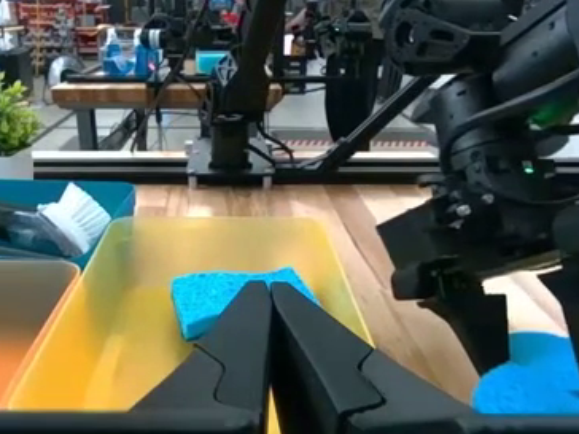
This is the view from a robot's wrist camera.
Question: How far is it from the spot at pixel (508, 178) over to the spot at pixel (470, 374), in cm? Digits only.
Answer: 16.1

Question: what's the real distance the spot at pixel (509, 371) to the spot at pixel (178, 244)
In cm, please. Digits only.
Answer: 28.1

Question: Please report the distance between the lens and the spot at pixel (508, 178). In cm, please. Digits only.
Answer: 32.1

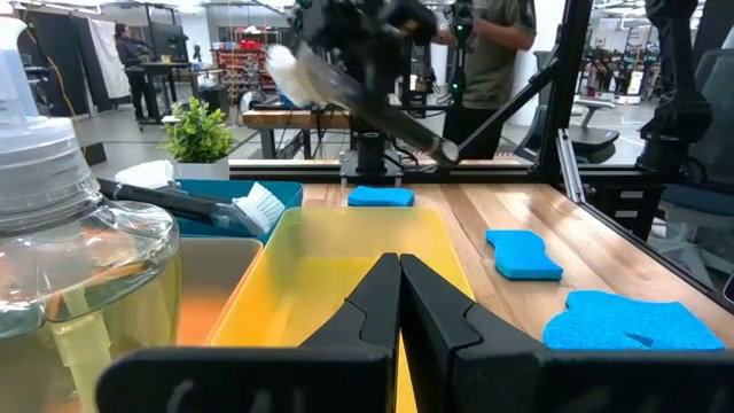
Question: How far is it from the spot at pixel (426, 224) over to the spot at pixel (46, 57), in cm? Digits only.
Answer: 455.0

Question: what's the real distance the spot at pixel (678, 158) to the spot at pixel (139, 77)
In cm, please. Digits only.
Answer: 474.1

Question: Please report the distance between the lens and the spot at pixel (618, 170). In cm, please. Digits only.
Answer: 90.8

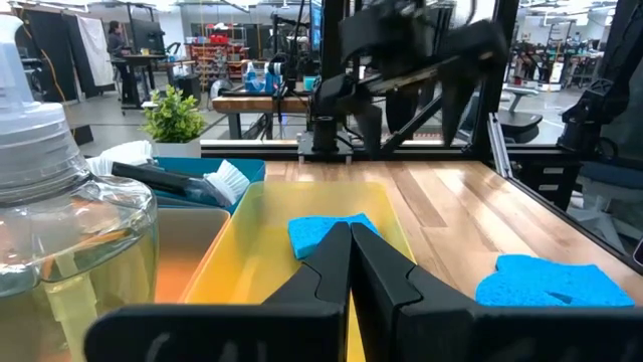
Question: How far is it from the spot at pixel (337, 319) over to the spot at pixel (541, 222), in cm? Digits only.
Answer: 59.5

Question: what's the real distance the spot at pixel (588, 17) to the spot at pixel (348, 144)
In cm, please. Digits only.
Answer: 416.1

Question: Please report the distance between the lens and the spot at pixel (337, 319). In cm, please. Digits only.
Answer: 3.5

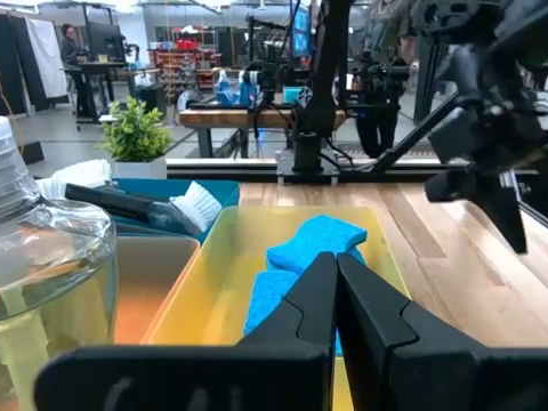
Question: How far is it from the spot at pixel (1, 133) over to the spot at pixel (41, 37), in cm? Digits only.
Answer: 486.3

Question: what's the real distance the spot at pixel (526, 34) to the spot at pixel (385, 304)
In cm, please. Digits only.
Answer: 32.5

Question: Please report the distance between the lens and the spot at pixel (526, 34). In cm, please. Digits only.
Answer: 28.5

